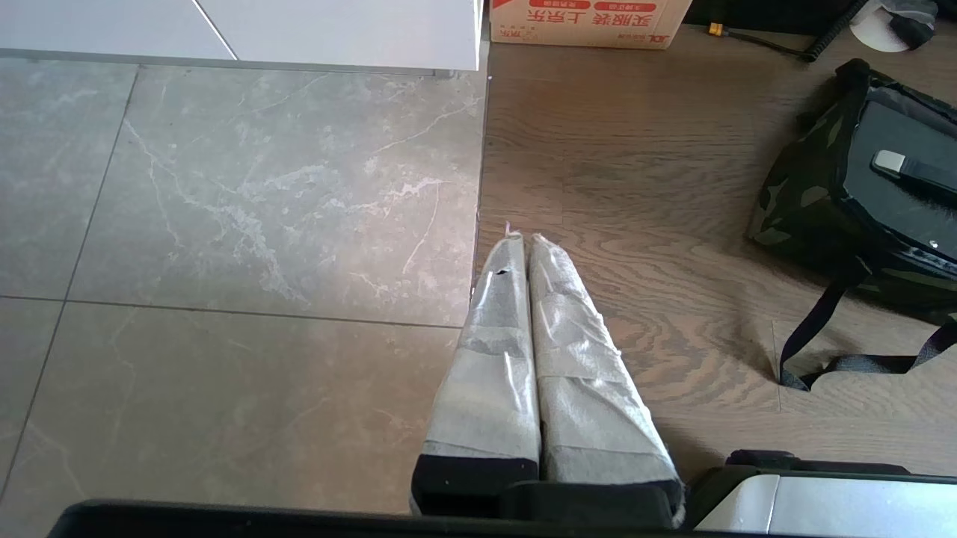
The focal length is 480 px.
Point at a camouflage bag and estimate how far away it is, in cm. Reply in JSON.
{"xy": [855, 208], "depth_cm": 56.8}
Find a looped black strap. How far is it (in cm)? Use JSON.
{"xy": [848, 363], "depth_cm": 66.5}
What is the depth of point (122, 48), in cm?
69.8
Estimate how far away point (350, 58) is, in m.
0.681
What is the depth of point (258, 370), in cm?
67.6
